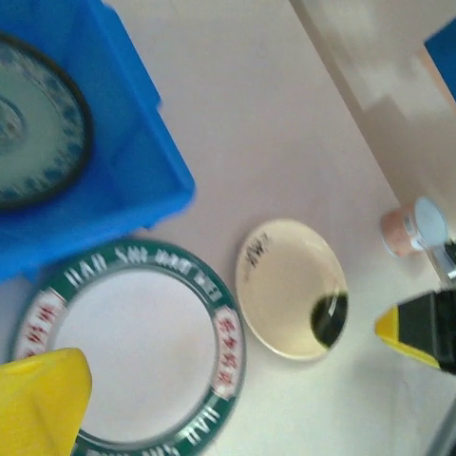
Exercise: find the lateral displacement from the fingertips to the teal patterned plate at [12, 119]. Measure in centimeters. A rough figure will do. Roughly 20 centimeters left for the teal patterned plate at [12, 119].
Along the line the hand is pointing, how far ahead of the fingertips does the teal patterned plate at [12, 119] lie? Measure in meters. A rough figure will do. Around 0.23 meters forward.
